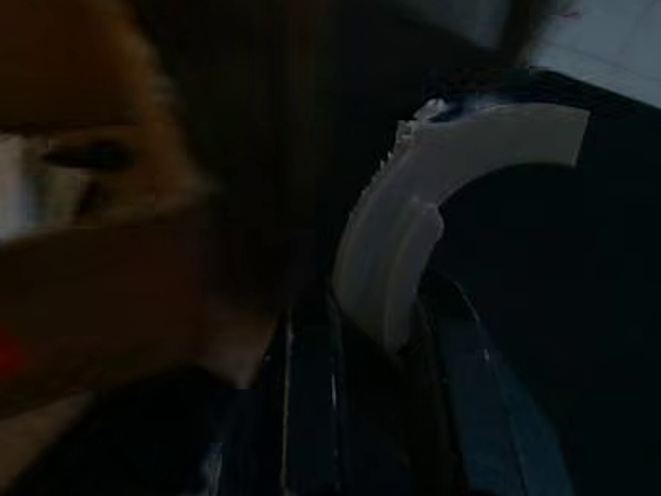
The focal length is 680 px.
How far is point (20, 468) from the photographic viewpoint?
84.3 centimetres

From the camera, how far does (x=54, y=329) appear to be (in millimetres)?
410

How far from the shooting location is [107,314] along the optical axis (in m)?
0.42

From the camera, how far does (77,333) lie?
0.42 metres

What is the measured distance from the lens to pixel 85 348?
439 millimetres

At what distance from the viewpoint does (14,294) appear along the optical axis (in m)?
0.37

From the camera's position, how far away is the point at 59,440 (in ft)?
2.83

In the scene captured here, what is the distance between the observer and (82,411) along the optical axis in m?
0.89
